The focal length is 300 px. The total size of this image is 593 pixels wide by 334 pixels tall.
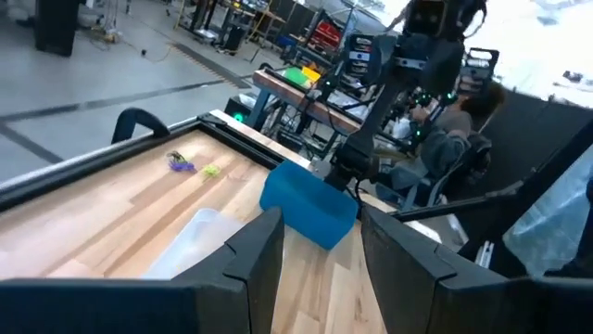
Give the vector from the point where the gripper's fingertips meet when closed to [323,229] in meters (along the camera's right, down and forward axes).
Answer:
(0.037, 0.091, 0.443)

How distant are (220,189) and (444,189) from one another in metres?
1.989

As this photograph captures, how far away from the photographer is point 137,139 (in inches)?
21.79

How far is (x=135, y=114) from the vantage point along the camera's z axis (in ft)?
1.902

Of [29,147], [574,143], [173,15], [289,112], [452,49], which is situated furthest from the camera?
[173,15]

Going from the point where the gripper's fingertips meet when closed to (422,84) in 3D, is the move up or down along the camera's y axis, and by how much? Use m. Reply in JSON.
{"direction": "up", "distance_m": 0.113}

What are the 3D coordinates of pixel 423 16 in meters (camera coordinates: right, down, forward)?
(0.156, -0.191, 0.371)

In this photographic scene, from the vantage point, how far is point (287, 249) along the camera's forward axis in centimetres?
51.9

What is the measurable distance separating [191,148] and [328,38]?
317.8 centimetres

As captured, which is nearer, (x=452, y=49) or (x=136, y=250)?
(x=452, y=49)

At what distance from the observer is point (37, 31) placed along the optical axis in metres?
2.517

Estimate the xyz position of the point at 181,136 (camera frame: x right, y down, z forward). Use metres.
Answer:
(-0.260, -0.072, 0.665)

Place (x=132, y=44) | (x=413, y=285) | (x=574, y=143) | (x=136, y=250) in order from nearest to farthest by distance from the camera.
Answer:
1. (x=413, y=285)
2. (x=136, y=250)
3. (x=574, y=143)
4. (x=132, y=44)

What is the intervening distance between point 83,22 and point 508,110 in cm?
496.9

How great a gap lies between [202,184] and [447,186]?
2029 millimetres

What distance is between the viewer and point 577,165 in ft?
7.456

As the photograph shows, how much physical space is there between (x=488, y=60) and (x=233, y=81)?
14.323 feet

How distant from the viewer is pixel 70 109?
6.742ft

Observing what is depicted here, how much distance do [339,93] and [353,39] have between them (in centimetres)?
174.3

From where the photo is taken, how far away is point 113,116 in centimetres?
222.9

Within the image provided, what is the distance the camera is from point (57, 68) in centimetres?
245.6

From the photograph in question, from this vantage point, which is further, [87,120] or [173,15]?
[173,15]

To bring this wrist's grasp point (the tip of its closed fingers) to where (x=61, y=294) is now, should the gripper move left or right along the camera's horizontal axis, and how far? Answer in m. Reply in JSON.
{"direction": "left", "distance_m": 0.038}

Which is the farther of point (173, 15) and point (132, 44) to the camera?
point (173, 15)

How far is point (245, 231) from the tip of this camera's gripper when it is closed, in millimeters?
37

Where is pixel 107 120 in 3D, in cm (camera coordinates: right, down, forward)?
(-137.8, -35.7, 215.5)

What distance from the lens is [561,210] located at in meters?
2.191
